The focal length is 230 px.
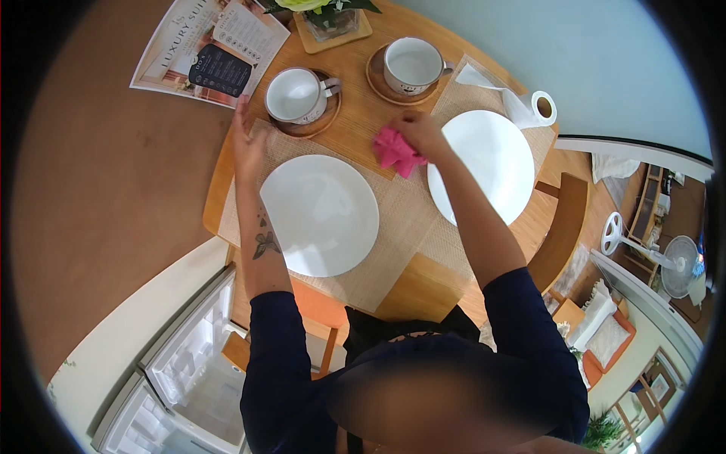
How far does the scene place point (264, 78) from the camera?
0.384 meters

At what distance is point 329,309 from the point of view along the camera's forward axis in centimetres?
96.0

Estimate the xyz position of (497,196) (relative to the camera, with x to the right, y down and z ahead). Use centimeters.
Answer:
(29.0, -7.9, 44.7)

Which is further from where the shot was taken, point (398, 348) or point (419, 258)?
point (419, 258)

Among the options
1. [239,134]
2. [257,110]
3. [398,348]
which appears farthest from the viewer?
[257,110]

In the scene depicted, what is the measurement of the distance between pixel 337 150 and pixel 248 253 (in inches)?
10.05

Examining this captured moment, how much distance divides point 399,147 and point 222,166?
0.399 metres

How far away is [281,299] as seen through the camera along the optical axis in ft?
1.126

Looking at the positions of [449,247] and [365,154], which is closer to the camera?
[365,154]

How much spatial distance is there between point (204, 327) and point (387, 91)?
1.424 meters

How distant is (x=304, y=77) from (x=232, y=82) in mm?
146

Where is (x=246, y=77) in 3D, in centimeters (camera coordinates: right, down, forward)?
(-24.0, -31.2, 34.5)

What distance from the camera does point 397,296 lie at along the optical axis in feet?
1.759

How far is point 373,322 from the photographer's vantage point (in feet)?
1.868

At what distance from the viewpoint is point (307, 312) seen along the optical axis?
3.167 feet

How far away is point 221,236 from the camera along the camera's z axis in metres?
0.501

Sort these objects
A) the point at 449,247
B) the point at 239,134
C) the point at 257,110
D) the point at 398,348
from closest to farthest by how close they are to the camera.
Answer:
1. the point at 398,348
2. the point at 239,134
3. the point at 257,110
4. the point at 449,247

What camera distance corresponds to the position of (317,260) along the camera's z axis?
50.8cm

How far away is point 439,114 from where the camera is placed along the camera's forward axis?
0.408 meters

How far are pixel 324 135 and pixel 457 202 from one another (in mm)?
282

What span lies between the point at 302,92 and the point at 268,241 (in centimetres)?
29.4

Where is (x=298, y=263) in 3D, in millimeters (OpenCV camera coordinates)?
(-151, 71, 512)
